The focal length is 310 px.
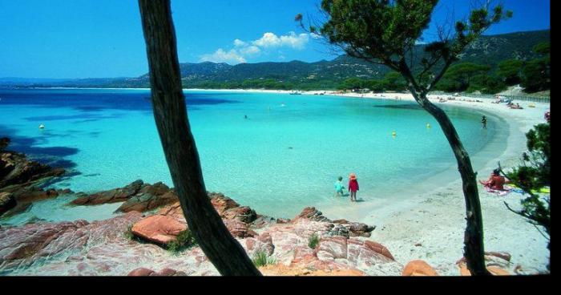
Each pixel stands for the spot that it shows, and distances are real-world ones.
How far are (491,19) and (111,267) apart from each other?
789 centimetres

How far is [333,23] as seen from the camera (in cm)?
538

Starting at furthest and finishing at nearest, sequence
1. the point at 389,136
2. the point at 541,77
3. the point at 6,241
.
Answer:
the point at 541,77
the point at 389,136
the point at 6,241

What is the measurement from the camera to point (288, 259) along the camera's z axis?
6055 mm

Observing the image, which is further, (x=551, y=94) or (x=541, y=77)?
(x=541, y=77)

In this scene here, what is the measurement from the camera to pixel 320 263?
5504 millimetres

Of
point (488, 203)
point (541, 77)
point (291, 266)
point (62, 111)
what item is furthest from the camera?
point (62, 111)

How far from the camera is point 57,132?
29.8m

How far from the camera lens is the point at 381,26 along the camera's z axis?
16.1ft

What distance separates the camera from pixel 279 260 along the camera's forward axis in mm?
6020

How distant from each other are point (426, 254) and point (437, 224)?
208cm

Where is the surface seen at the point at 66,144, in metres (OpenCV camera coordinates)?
(-16.20, -0.21, 23.61)

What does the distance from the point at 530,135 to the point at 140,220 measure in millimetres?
8294

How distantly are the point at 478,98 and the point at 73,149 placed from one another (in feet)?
186

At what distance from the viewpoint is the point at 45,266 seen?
636 centimetres

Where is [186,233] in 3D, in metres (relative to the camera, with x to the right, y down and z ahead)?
(-2.10, 1.92, 6.93)

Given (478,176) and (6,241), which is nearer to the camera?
(6,241)

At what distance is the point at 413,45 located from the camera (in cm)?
500

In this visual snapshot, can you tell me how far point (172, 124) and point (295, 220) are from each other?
734 centimetres

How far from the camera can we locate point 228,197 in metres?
11.1

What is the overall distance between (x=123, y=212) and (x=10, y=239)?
3.24 meters

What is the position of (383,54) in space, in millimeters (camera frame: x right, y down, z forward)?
(1658, -1503, 5012)

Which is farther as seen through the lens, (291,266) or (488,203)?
(488,203)
